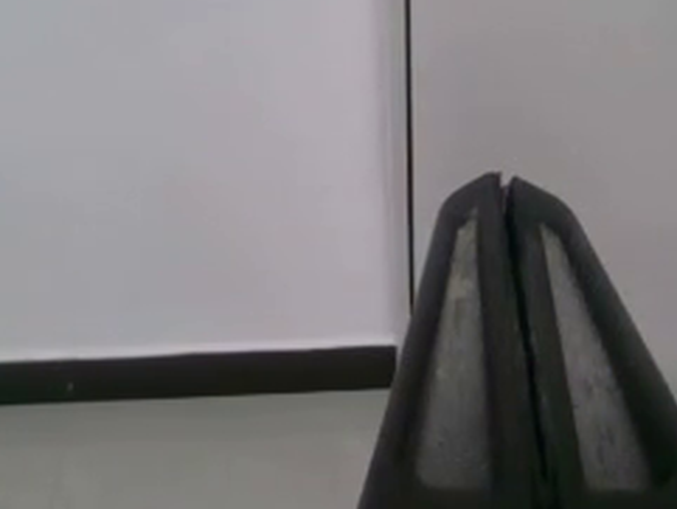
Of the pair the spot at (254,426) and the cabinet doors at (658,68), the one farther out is the spot at (254,426).
